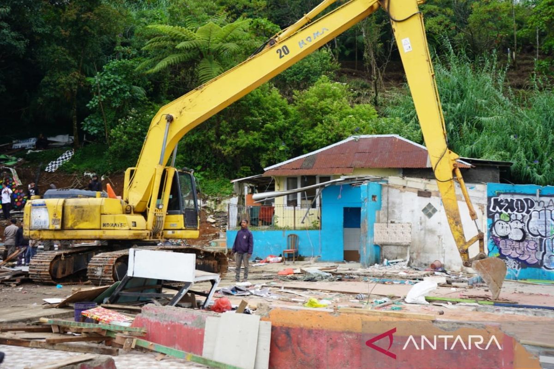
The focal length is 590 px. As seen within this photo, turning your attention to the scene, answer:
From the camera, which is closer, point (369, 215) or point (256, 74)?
point (256, 74)

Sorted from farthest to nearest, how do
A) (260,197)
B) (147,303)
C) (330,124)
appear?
(330,124) → (260,197) → (147,303)

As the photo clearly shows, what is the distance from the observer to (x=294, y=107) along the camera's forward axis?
33062mm

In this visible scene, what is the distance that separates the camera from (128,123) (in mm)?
32469

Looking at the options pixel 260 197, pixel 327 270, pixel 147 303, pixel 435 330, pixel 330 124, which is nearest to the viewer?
pixel 435 330

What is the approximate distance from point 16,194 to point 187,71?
37.7ft

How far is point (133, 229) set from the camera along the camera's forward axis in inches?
583

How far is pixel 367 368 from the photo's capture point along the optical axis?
6.97m

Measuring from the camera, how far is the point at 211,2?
3812 centimetres

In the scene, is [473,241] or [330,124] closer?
[473,241]

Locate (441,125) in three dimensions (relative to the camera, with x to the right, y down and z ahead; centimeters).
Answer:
(354, -128, 1266)

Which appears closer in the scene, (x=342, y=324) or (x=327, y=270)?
(x=342, y=324)

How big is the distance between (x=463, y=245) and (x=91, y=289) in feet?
24.1

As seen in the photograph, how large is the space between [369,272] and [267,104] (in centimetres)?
1662

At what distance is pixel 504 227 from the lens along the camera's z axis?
17203 millimetres

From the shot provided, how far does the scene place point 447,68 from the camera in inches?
1560

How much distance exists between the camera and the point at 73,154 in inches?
1387

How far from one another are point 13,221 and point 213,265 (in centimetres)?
706

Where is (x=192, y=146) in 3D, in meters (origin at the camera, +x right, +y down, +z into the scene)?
(-4.73, -2.10, 32.88)

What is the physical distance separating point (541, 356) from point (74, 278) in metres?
12.3

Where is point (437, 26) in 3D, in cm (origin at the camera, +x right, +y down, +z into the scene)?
(1098, -1076, 4016)

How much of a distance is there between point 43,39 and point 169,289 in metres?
24.5

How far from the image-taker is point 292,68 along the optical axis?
36906 millimetres
